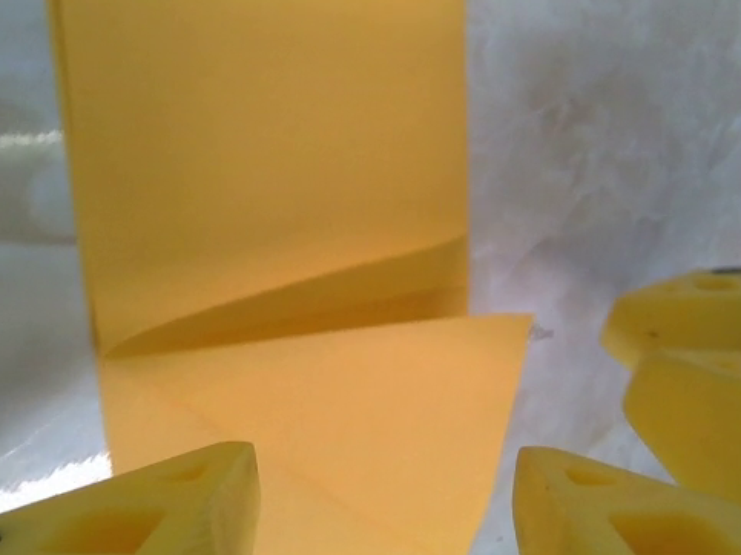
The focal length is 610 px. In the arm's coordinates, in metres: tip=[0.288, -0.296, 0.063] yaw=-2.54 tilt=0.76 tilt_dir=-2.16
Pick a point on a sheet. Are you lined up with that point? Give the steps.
Sheet: at (270, 157)
Spot straight below the gripper: (236, 376)
Error right in the image ~ 0.009 m
Error up in the image ~ 0.047 m
Image right, in the arm's axes = (cos(yaw), sin(yaw)) = (cos(-2.54), sin(-2.54)) = (-0.824, -0.566)
Image up, in the arm's axes = (-sin(yaw), cos(yaw)) = (0.566, -0.824)
Move = error right * image right + error up * image up = 0.009 * (-0.824, -0.566) + 0.047 * (0.566, -0.824) = (0.019, -0.044) m
Goal = tip + move = (0.288, -0.296) + (0.019, -0.044) = (0.307, -0.340) m
Length of the move = sqrt(0.019**2 + (-0.044)**2) = 0.048 m
Lined up (within 0.02 m)? 0.048 >= 0.02, so no
